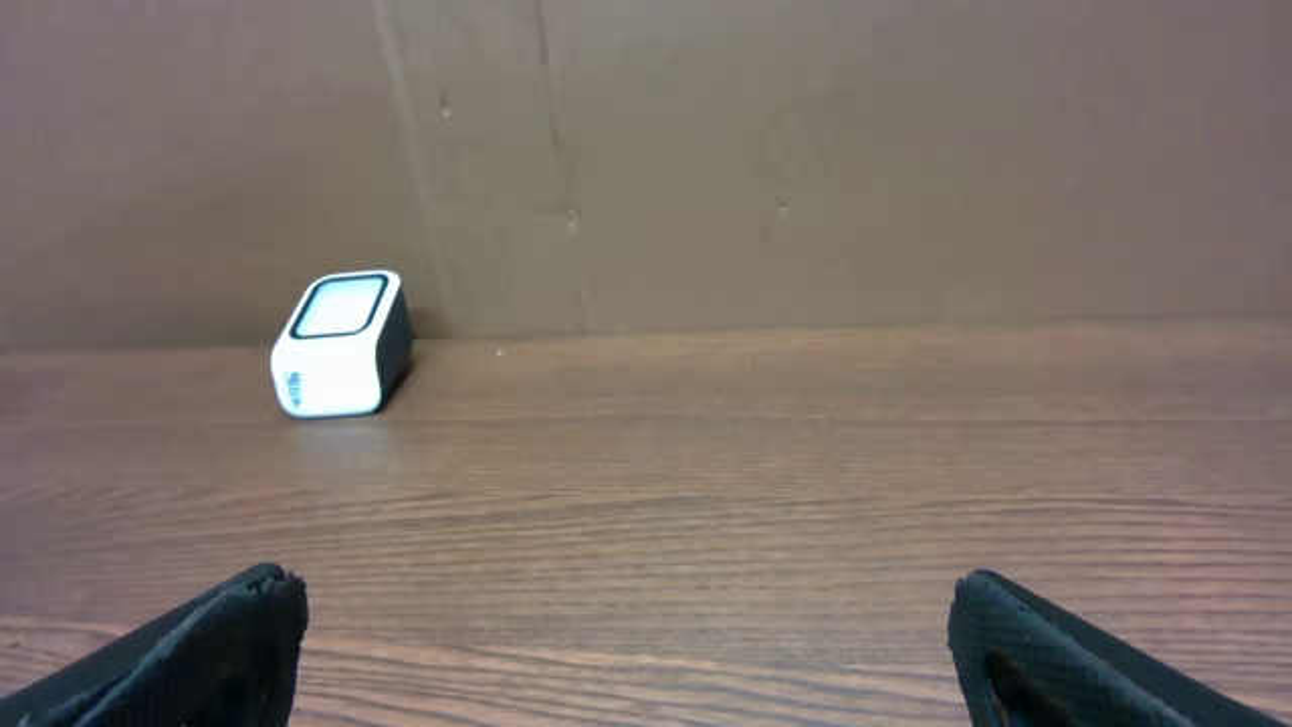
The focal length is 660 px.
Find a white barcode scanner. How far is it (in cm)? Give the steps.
Pixel: (344, 350)
Edges: (274, 348), (411, 339)
Apparent size = √((411 − 274)² + (348 − 339)²) = 137 px
True size ≈ 11.2 cm
Depth = focal length × true size ÷ apparent size = 660 × 11.2 ÷ 137 = 54.0 cm
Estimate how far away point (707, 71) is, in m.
0.542
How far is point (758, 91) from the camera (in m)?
0.543
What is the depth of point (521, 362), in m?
0.619
